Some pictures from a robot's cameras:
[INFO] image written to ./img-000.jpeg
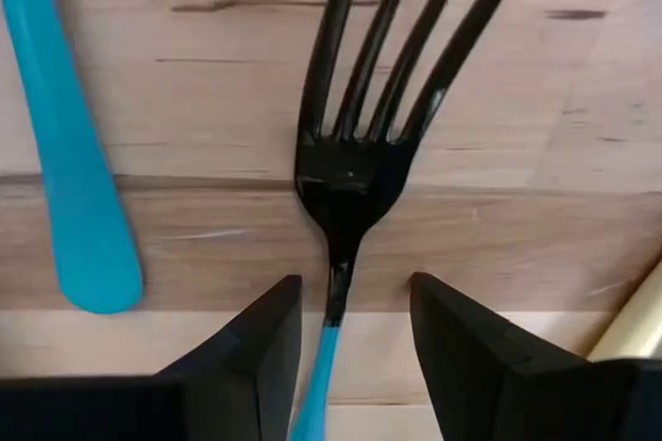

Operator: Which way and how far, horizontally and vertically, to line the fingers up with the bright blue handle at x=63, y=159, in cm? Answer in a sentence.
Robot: In the plane normal to the approach direction, the tool must move to align with the bright blue handle at x=63, y=159 by 6.2 cm left and 3.9 cm up.
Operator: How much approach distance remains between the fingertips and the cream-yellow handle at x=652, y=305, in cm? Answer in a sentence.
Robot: Ignoring sideways offset, the cream-yellow handle at x=652, y=305 is ahead of the fingertips along the gripper's axis by 0.6 cm.
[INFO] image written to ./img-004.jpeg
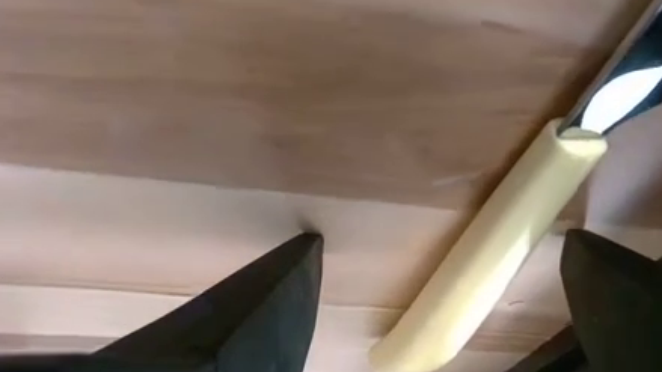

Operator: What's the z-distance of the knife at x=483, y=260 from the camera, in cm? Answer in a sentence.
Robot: The knife at x=483, y=260 lies at roughly 9.6 cm from the camera.
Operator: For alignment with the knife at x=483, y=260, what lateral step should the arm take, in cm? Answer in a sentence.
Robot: Measured left/right from the fingertips, the knife at x=483, y=260 sits 0.8 cm right.
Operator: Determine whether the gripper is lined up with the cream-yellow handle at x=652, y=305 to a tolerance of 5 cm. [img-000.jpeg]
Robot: No
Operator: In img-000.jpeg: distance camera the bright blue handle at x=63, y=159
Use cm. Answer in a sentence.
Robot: The depth at the bright blue handle at x=63, y=159 is 8.0 cm.
